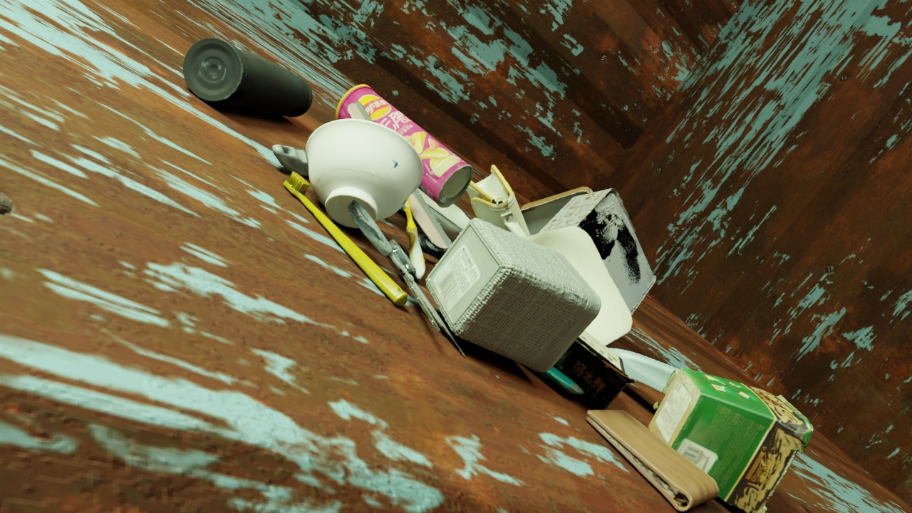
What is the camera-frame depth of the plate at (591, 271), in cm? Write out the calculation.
Edge pixels: (553, 229), (620, 337)
Real size parallel to the image plane ≈ 16.1 cm
Apparent size = √((620 - 553)² + (337 - 229)²) = 127 px
Focal length ≈ 650 px
Distance = focal length · real size / apparent size = 650 · 16.1 / 127 = 82.4 cm
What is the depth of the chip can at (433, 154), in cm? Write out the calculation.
Edge pixels: (341, 97), (463, 193)
Real size parallel to the image plane ≈ 21.6 cm
Apparent size = √((463 - 341)² + (193 - 97)²) = 155 px
Distance = focal length · real size / apparent size = 650 · 21.6 / 155 = 90.6 cm
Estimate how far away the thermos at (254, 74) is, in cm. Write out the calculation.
Edge pixels: (185, 54), (309, 108)
Real size parallel to the image plane ≈ 17.0 cm
Apparent size = √((309 - 185)² + (108 - 54)²) = 135 px
Distance = focal length · real size / apparent size = 650 · 17.0 / 135 = 81.9 cm
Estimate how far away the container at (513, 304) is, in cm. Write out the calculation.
Edge pixels: (435, 265), (585, 330)
Real size parallel to the image plane ≈ 14.3 cm
Apparent size = √((585 - 435)² + (330 - 265)²) = 163 px
Distance = focal length · real size / apparent size = 650 · 14.3 / 163 = 57.0 cm
